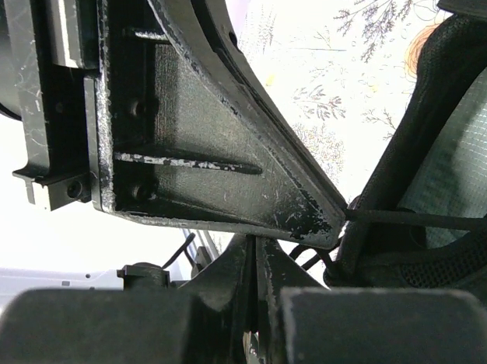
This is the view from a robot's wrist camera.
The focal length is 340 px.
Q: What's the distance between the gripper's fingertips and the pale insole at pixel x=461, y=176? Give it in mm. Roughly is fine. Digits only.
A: 97
